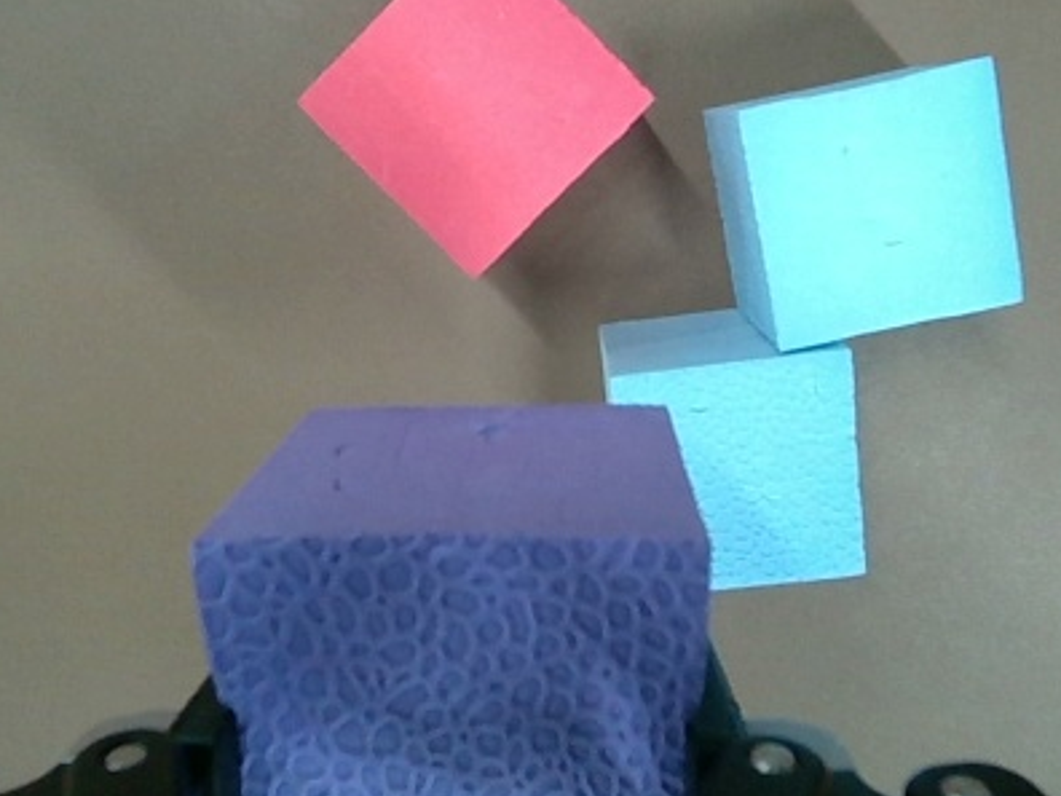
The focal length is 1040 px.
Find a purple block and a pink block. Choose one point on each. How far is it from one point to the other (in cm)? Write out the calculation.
Purple block: at (454, 596), depth ≈ 12.3 cm
Pink block: at (475, 95), depth ≈ 24.5 cm
Gap across the image ≈ 8.4 cm
Depth gap = 24.5 - 12.3 = 12.2 cm
Total distance = √(gap across the image² + depth gap²) = √(8.4² + 12.2²) = 14.8 cm
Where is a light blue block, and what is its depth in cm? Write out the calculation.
Pixel: (864, 188)
Opposite edges: (845, 84), (895, 326)
Apparent size = √((895 - 845)² + (326 - 84)²) = 247 px
True size ≈ 5.9 cm
Distance = focal length · true size / apparent size = 1040 · 5.9 / 247 = 24.8 cm
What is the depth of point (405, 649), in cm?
12.5
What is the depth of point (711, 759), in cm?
12.2
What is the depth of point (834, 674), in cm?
33.4
